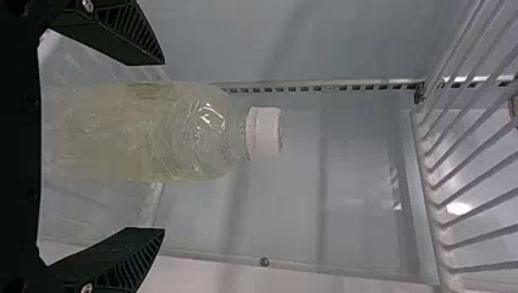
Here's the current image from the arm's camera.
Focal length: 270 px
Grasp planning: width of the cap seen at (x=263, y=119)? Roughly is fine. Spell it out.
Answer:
eighteen millimetres
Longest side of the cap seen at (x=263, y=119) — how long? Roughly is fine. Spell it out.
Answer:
twenty-six millimetres
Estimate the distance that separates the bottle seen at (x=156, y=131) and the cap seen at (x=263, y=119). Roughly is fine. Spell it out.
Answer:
fifty-five millimetres
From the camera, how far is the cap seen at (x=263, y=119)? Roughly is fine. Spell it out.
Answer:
one hundred forty-two millimetres
